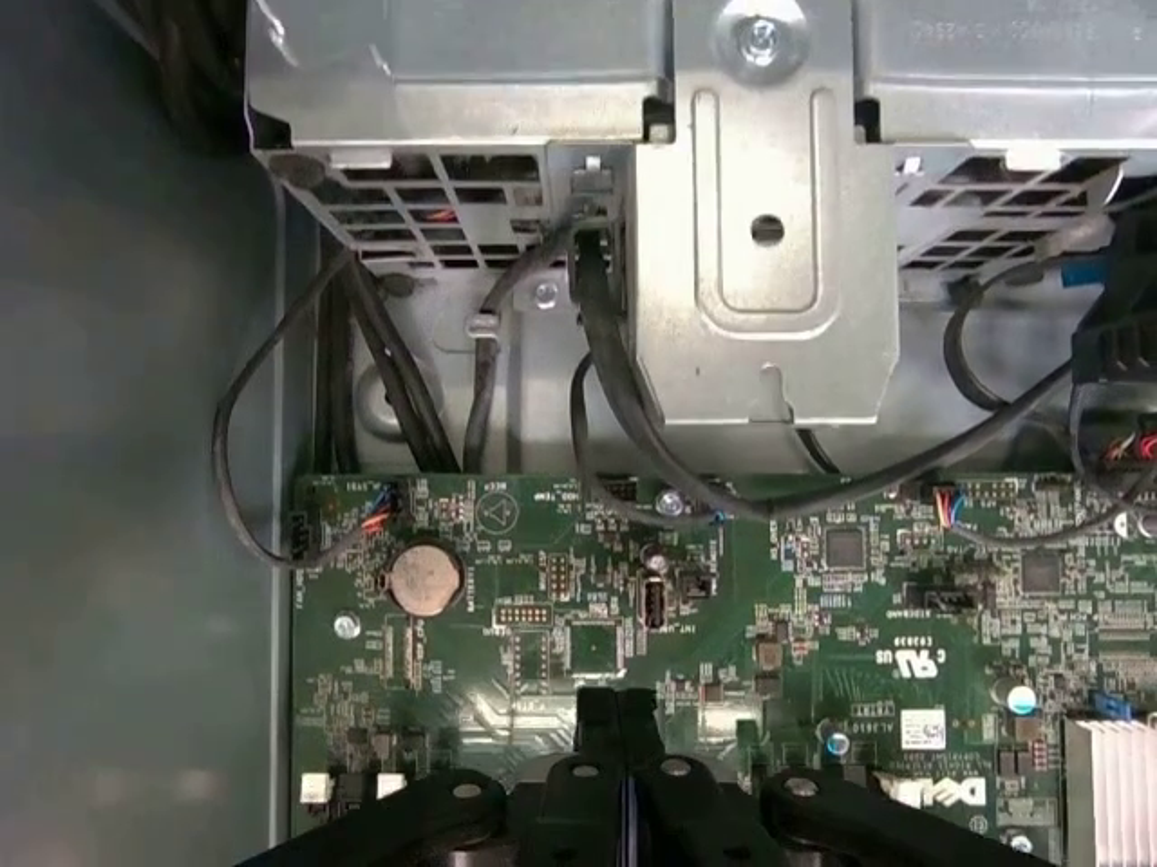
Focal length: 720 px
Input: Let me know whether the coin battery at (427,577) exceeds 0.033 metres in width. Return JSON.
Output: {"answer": false}
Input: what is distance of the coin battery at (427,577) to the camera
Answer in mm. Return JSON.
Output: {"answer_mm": 204}
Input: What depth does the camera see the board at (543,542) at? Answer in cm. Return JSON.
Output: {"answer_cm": 21.0}
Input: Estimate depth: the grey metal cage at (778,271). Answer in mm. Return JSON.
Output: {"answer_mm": 131}
